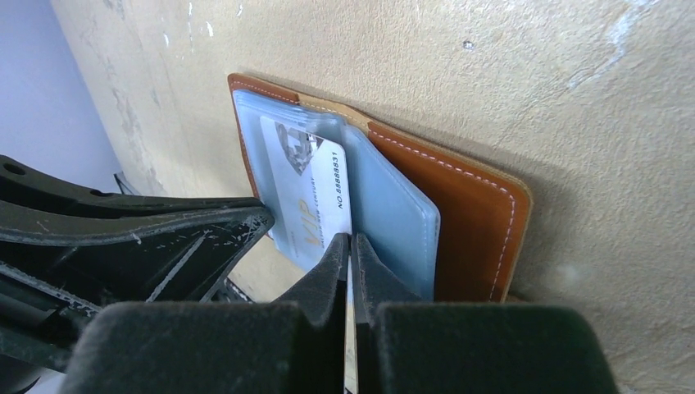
Direction check: does moving the leather at (481, 199) to the white credit card at (307, 158) mean going left or right in the image? Left.
In camera depth, does carrying the leather at (481, 199) to the white credit card at (307, 158) take it farther from the lens or closer to the lens? Farther.
